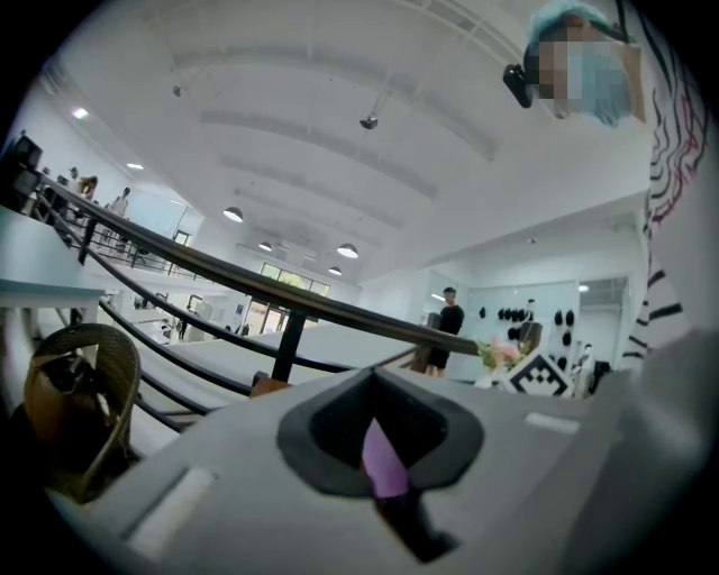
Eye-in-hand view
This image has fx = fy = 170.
the spot at [421, 359] or the spot at [309, 346] in front: The spot at [309, 346].
range the spot at [421, 359] to the spot at [256, 372]: 2.31 m.
the spot at [387, 149] camera depth: 2.65 m.
more distant of the spot at [264, 171] / the spot at [336, 344]: The spot at [264, 171].
distance from camera to the spot at [485, 161]: 2.14 m.
Euclidean the spot at [336, 344]–the spot at [485, 161]: 3.81 m.
the spot at [256, 372] distance from viewpoint: 1.75 m.
